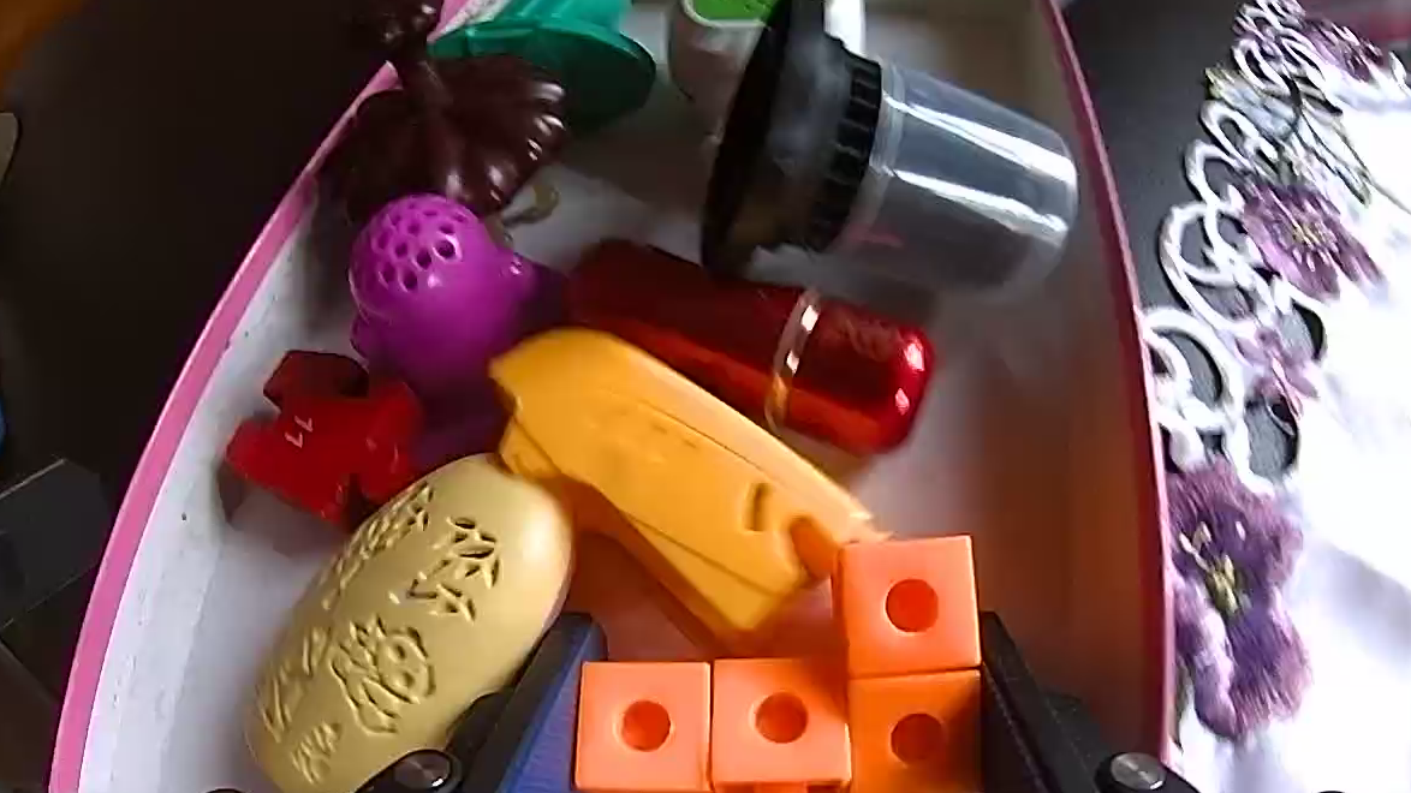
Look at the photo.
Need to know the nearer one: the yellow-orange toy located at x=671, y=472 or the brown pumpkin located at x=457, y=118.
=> The yellow-orange toy is the nearer one.
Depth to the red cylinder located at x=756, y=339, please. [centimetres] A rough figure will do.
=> That's 13 centimetres.
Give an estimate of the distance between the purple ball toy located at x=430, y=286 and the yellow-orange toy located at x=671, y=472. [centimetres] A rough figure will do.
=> They're about 6 centimetres apart.
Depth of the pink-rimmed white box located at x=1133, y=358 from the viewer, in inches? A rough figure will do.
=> About 5 inches.
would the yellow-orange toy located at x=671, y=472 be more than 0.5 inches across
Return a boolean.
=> true
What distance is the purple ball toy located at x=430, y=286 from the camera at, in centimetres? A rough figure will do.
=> I'd say 12 centimetres.
